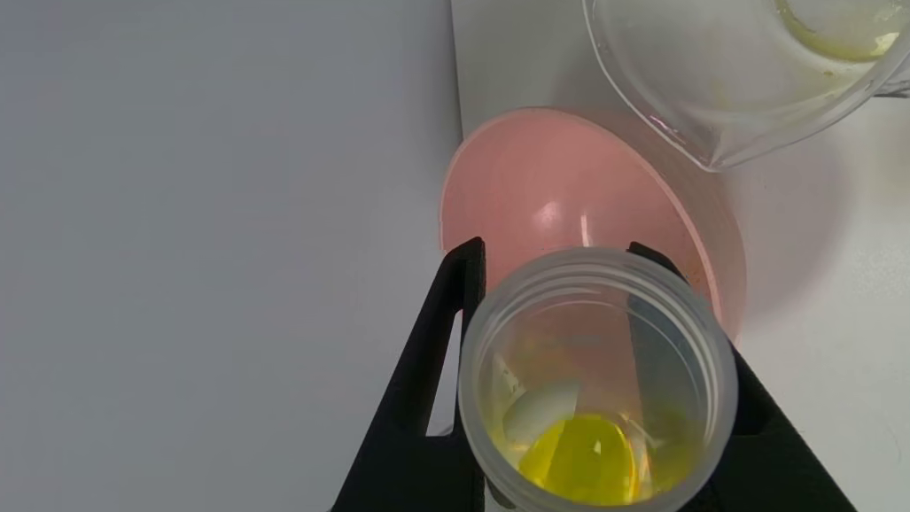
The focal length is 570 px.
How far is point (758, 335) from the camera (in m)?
0.269
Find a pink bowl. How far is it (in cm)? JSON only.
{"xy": [553, 186], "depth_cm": 28.6}
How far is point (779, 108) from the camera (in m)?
0.221
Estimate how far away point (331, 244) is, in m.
0.315
